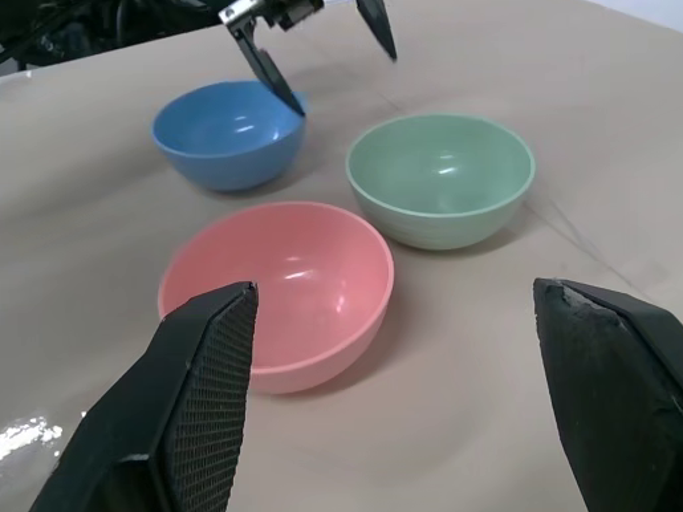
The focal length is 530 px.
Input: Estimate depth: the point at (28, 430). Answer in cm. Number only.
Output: 29.8
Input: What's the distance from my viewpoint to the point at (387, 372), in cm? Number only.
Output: 30.3
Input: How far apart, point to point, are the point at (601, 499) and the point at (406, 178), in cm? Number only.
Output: 35.5
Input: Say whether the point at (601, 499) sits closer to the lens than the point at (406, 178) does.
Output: Yes.
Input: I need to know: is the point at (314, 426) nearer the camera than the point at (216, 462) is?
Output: No.
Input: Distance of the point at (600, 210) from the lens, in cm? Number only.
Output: 39.6
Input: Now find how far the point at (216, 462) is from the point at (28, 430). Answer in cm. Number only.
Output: 28.3
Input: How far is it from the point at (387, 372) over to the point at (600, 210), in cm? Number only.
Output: 22.2
